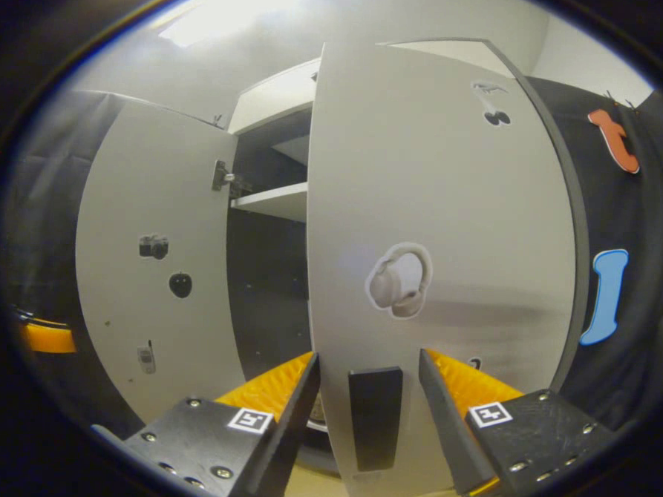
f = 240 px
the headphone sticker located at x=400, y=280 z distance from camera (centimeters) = 15.0
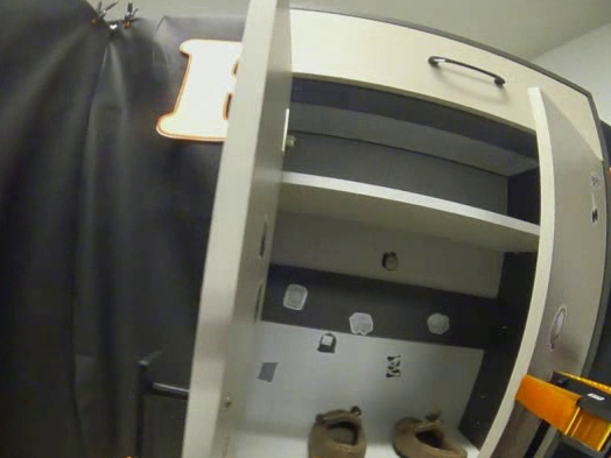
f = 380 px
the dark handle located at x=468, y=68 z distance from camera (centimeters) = 45.5
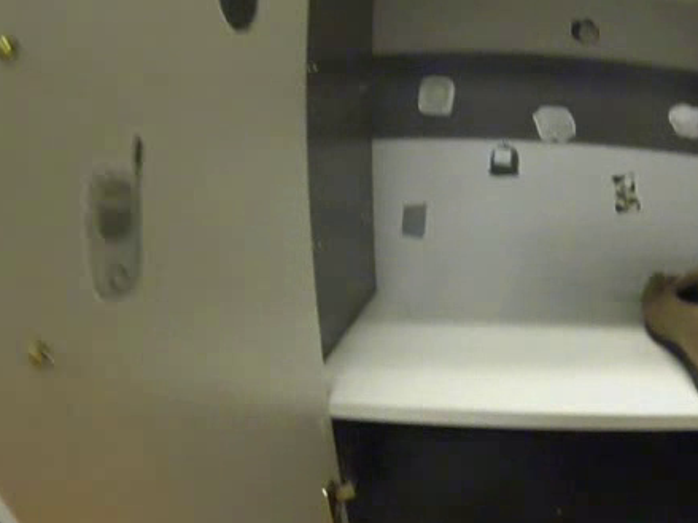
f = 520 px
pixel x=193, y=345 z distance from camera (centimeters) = 21.3
